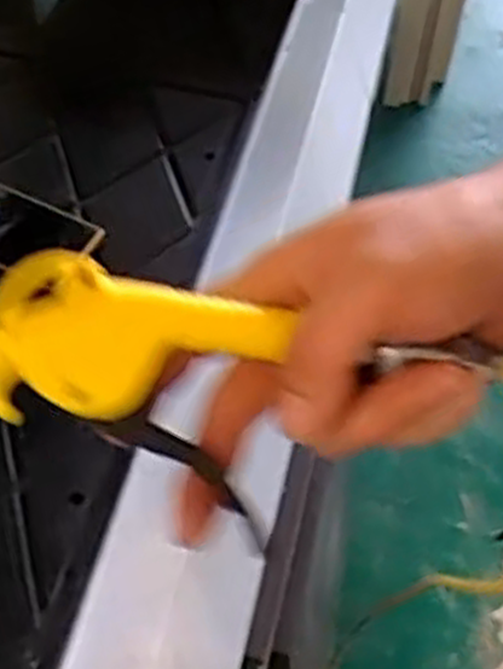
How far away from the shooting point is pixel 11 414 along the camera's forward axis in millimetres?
327

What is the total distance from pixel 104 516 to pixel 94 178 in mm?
384

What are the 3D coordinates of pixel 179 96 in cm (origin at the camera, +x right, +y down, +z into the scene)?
(-7.3, -24.1, 93.9)

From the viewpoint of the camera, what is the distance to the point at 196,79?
953 millimetres

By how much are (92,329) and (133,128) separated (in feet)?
2.044

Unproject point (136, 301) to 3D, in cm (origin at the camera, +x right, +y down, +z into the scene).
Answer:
(-4.0, -1.2, 32.4)

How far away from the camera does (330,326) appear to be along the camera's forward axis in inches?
12.34

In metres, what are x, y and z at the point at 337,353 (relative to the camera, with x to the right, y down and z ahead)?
(0.027, 0.006, 0.315)

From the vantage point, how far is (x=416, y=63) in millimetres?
2274

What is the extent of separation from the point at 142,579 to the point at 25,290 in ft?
1.160

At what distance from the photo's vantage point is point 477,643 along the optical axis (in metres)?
1.496

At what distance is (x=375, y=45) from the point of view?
1211 mm

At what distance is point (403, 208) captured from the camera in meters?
0.331

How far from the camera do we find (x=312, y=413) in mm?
324

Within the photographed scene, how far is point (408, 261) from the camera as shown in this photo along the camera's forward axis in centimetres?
31.6

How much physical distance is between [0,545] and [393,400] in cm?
36.0
